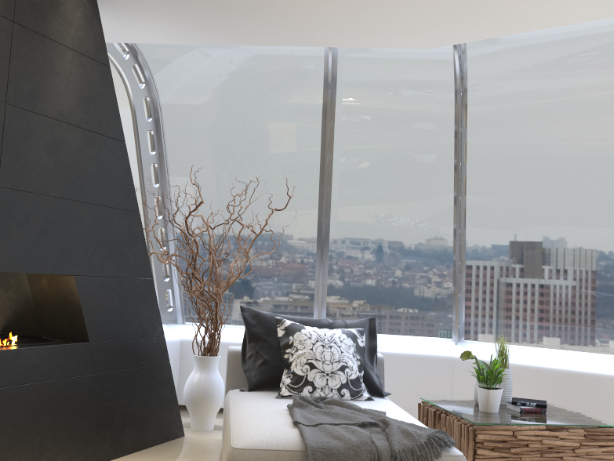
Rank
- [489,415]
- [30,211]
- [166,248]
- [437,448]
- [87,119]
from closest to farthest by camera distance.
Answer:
1. [437,448]
2. [30,211]
3. [87,119]
4. [489,415]
5. [166,248]

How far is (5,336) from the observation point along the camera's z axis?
12.5ft

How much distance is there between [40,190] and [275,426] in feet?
5.92

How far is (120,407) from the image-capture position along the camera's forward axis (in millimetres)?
4488

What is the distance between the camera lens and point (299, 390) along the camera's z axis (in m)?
4.41

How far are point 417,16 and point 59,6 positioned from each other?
215cm

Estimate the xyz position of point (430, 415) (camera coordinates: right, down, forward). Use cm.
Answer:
(84, 125, 473)

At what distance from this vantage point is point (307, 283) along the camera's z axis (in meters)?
6.54

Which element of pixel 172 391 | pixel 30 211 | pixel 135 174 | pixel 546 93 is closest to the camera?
pixel 30 211

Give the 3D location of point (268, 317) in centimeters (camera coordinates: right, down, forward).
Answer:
(-27, 61, 494)

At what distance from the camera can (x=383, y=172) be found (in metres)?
6.26

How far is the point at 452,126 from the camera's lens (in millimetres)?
6133

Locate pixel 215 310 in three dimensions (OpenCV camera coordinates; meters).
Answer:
(-0.73, 0.63, 5.54)

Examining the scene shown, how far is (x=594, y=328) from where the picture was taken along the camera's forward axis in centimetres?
581

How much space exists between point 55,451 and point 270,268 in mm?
2947

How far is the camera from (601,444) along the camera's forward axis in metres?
4.29

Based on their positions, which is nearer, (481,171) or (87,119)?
(87,119)

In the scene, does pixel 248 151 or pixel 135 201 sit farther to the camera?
pixel 248 151

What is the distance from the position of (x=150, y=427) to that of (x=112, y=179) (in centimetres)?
174

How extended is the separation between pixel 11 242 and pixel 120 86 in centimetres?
259

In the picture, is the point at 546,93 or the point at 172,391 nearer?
the point at 172,391

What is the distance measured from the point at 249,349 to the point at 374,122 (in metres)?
2.43

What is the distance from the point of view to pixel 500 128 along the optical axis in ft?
19.4
